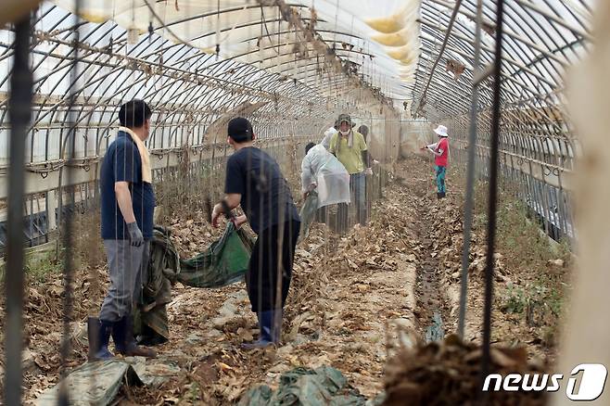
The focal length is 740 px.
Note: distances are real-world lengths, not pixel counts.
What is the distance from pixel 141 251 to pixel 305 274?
2.67 metres

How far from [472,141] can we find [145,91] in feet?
37.1

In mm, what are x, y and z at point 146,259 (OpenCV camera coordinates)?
(-1151, 406, 5387)

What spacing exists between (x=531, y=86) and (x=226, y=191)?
707 centimetres

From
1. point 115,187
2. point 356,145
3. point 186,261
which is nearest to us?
point 115,187

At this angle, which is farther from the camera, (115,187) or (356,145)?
(356,145)

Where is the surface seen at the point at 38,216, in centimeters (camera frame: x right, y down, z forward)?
(-376, 19, 1048)

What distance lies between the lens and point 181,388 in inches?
168

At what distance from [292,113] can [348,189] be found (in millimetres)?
9107

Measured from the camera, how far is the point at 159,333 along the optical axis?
5.51m

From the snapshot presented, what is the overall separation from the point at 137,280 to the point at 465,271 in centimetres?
312

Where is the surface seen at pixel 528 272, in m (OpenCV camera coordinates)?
(2.43, 0.75, 8.07)

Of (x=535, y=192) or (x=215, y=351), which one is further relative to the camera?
(x=535, y=192)

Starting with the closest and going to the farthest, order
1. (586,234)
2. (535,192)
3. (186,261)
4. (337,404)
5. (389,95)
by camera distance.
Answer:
(586,234) < (337,404) < (186,261) < (535,192) < (389,95)

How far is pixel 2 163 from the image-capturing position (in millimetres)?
9945

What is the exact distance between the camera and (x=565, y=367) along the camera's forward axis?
1550mm

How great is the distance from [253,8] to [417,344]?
712 cm

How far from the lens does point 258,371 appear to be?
15.9 ft

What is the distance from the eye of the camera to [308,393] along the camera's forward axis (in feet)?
11.5

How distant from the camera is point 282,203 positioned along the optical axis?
5.41 metres

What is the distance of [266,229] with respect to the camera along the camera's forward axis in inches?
214

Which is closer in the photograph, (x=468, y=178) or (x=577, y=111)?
(x=577, y=111)

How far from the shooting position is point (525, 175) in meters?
14.3
